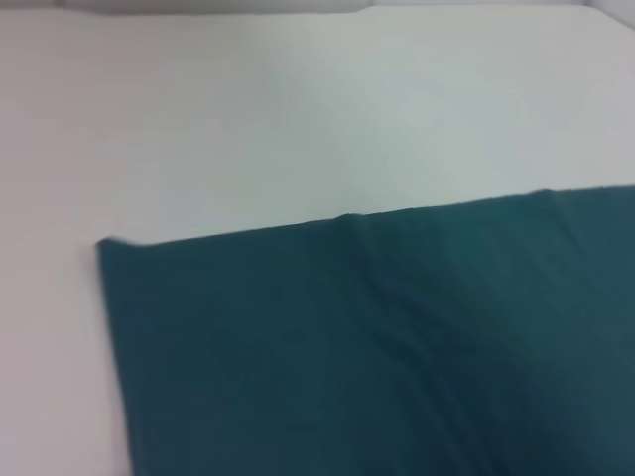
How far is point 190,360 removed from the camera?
1.154 feet

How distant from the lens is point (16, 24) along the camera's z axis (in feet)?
2.145

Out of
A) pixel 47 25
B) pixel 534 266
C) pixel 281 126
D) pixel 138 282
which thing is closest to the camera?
pixel 138 282

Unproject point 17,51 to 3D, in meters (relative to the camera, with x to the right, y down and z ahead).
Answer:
(-0.294, -0.191, 0.612)

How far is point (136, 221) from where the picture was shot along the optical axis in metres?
0.438

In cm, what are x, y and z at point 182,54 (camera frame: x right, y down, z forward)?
(-13.8, -20.1, 65.1)

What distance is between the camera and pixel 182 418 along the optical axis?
323 millimetres

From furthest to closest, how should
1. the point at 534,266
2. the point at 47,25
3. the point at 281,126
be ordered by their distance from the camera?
1. the point at 47,25
2. the point at 281,126
3. the point at 534,266

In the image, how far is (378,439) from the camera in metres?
0.329

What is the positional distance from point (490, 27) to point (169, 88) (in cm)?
45.8

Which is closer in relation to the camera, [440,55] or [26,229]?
[26,229]

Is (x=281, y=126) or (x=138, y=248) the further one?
(x=281, y=126)

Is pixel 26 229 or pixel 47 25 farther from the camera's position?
pixel 47 25

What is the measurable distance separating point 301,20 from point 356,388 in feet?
1.787

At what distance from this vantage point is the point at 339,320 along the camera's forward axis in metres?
0.390

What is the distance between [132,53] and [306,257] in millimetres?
346

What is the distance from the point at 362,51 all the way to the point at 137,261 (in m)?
0.424

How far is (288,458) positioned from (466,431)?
102 millimetres

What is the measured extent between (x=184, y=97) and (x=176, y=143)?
0.261ft

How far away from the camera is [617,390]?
1.230ft

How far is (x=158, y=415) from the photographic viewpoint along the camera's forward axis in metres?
0.323

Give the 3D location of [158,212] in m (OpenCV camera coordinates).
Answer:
(-0.113, -0.022, 0.449)

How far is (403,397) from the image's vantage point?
35.2 centimetres
